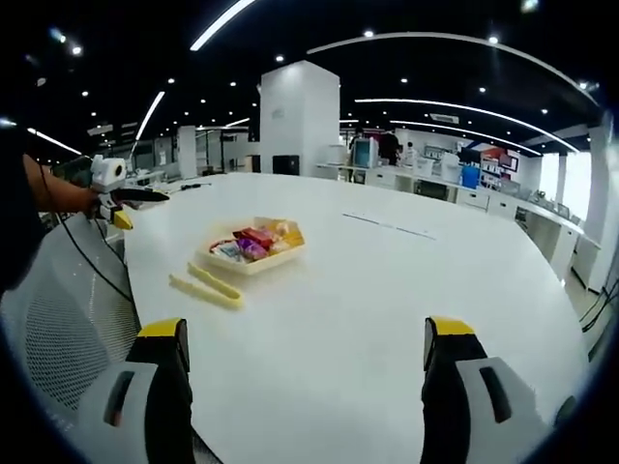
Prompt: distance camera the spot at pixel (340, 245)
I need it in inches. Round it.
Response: It's 17 in away.

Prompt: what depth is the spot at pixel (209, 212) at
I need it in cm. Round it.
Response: Estimated at 65 cm.

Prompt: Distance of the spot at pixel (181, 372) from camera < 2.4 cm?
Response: No.

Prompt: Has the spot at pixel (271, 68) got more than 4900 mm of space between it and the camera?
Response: No.

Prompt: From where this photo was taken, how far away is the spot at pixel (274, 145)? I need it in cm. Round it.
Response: Roughly 325 cm from the viewpoint.

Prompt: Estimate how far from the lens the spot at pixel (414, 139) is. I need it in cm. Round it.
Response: About 561 cm.

